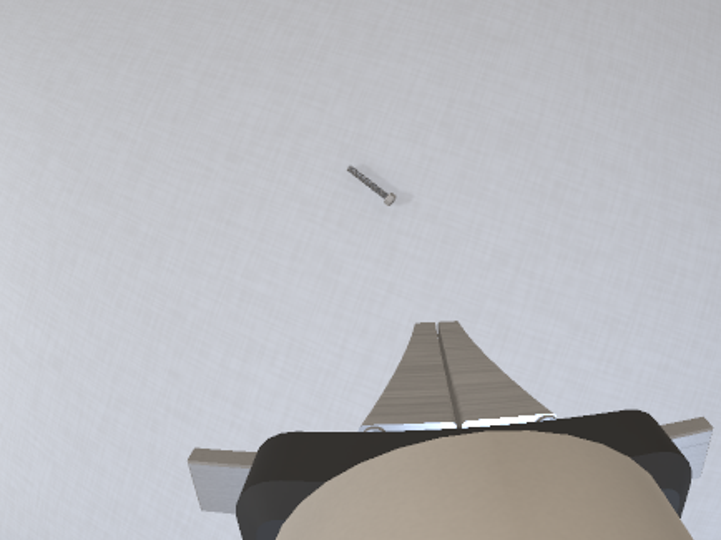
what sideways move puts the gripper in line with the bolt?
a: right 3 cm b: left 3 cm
b
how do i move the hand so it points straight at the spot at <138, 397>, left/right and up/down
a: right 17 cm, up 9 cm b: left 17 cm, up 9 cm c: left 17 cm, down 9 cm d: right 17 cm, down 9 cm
c
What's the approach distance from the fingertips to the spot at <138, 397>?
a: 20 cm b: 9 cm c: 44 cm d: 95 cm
b
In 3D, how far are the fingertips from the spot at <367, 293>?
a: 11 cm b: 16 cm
a
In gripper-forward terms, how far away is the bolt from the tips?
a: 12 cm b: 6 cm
a
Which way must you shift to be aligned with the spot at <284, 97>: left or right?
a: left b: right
a
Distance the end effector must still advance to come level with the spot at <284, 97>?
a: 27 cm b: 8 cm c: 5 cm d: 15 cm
d
